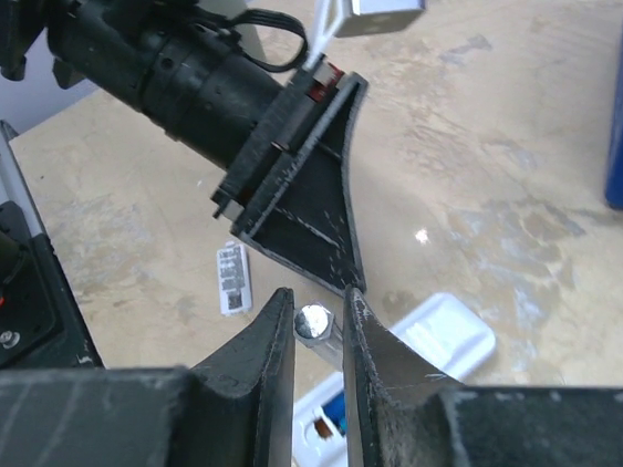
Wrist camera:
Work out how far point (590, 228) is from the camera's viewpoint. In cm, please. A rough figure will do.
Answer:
The estimated depth of point (590, 228) from the camera is 29 centimeters.
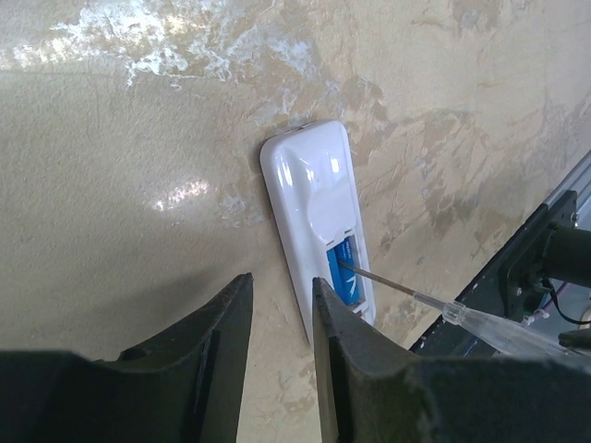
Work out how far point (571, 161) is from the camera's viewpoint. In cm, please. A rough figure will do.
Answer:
The estimated depth of point (571, 161) from the camera is 47 centimeters.
